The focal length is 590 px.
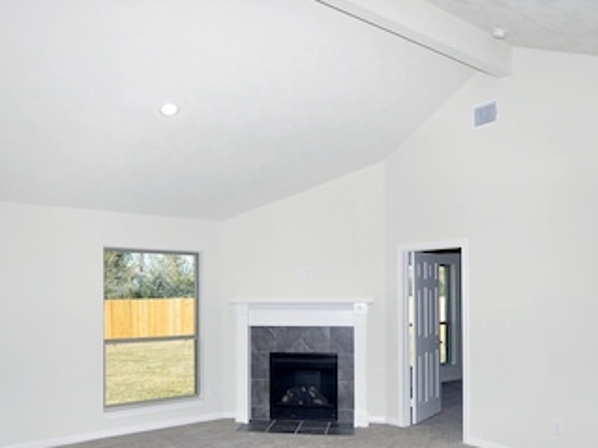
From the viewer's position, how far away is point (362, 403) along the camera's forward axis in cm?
633

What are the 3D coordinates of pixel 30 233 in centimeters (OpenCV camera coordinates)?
(-254, 10, 565)

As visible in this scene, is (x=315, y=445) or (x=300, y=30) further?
(x=315, y=445)

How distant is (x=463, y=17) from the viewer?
4294mm

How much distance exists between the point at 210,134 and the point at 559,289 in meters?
3.18

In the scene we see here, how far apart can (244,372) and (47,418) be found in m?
2.10

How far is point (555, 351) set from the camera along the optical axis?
483 cm

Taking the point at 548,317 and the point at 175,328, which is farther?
the point at 175,328

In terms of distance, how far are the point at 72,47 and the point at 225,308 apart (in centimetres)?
390

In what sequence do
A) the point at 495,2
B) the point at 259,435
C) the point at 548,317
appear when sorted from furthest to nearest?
the point at 259,435
the point at 548,317
the point at 495,2

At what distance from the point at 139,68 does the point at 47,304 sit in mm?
2782

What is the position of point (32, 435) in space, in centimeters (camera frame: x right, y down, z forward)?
(-251, 201, 546)

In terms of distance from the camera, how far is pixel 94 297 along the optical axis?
5977 millimetres

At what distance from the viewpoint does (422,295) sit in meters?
6.60

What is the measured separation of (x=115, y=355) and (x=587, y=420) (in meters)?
4.55

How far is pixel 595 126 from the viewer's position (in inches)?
185

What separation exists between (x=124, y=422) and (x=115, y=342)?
0.85 metres

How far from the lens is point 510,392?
514cm

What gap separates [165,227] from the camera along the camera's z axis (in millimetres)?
6620

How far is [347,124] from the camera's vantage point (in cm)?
553

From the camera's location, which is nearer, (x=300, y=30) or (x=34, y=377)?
(x=300, y=30)

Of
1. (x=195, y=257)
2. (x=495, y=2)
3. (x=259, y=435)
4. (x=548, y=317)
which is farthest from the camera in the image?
(x=195, y=257)

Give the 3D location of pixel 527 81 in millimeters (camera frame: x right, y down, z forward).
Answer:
(1972, -1210, 5198)
